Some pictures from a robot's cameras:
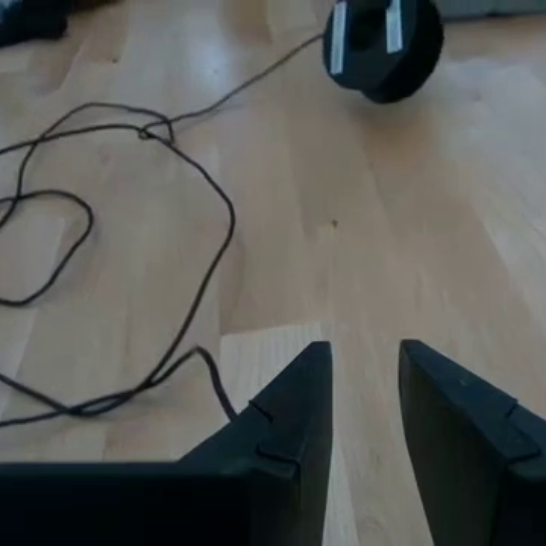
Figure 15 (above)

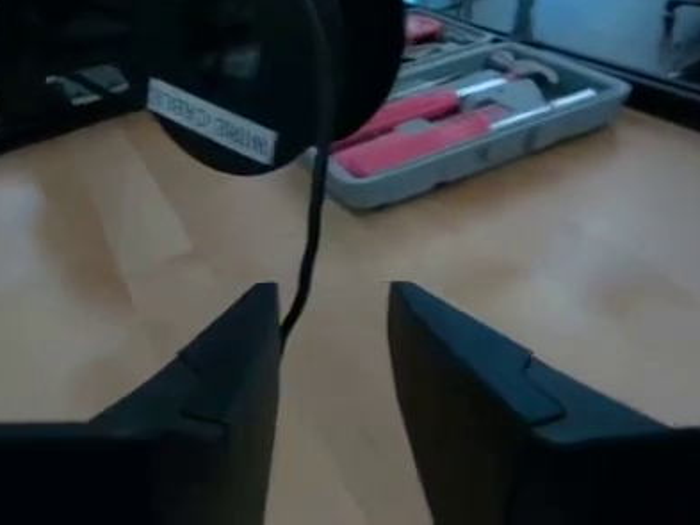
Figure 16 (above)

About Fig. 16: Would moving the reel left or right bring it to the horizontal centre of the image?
right
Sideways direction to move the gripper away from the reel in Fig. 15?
left
